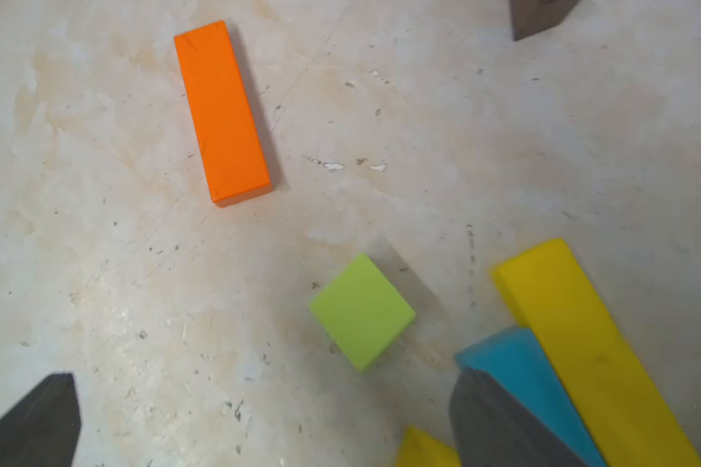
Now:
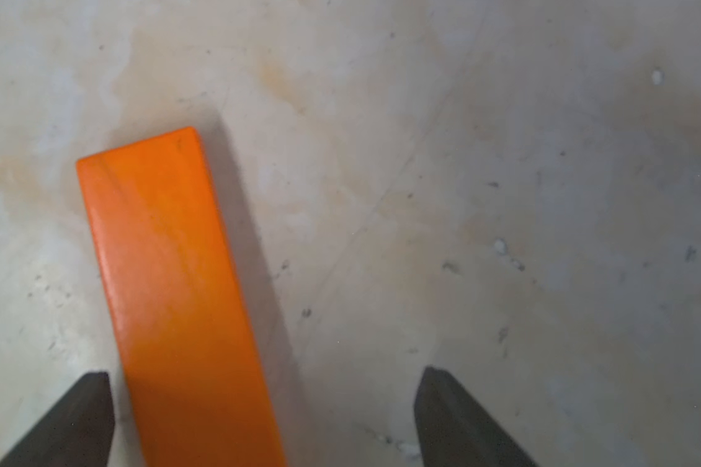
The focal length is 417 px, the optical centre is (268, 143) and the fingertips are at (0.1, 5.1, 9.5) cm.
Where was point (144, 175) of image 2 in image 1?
[202, 39]
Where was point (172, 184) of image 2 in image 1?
[214, 42]
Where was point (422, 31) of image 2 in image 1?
out of view
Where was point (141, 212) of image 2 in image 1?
[200, 55]
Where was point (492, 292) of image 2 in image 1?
[371, 93]
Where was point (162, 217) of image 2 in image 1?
[210, 57]
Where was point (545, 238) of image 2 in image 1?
[399, 68]
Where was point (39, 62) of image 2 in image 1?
[156, 11]
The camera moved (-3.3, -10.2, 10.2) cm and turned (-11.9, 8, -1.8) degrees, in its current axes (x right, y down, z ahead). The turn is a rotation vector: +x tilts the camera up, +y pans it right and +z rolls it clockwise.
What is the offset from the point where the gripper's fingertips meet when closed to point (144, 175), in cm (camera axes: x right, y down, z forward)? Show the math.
Same point in image 1: (202, 39)
Lens distortion: small, but non-square pixels can throw off triangulation
Depth by eye ≈ 9.2 cm
Right of the camera = (x - centre x) × depth / focal length = (144 - 268) × 9.2 / 417 = -2.7 cm
Down from the camera = (y - centre y) × depth / focal length = (175 - 143) × 9.2 / 417 = 0.7 cm
From the fingertips = (right, down, depth) - fingertips = (-2.7, 0.7, 9.2) - (0.1, 5.1, 9.5) = (-2.8, -4.4, -0.3) cm
Between the fingers? no
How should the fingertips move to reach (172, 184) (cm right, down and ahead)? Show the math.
Same point in image 1: (214, 42)
Lens distortion: small, but non-square pixels can throw off triangulation
Depth by eye ≈ 9.2 cm
Right of the camera = (x - centre x) × depth / focal length = (172 - 268) × 9.2 / 417 = -2.1 cm
Down from the camera = (y - centre y) × depth / focal length = (184 - 143) × 9.2 / 417 = 0.9 cm
From the fingertips = (right, down, depth) - fingertips = (-2.1, 0.9, 9.2) - (0.1, 5.1, 9.5) = (-2.2, -4.2, -0.3) cm
Between the fingers? no
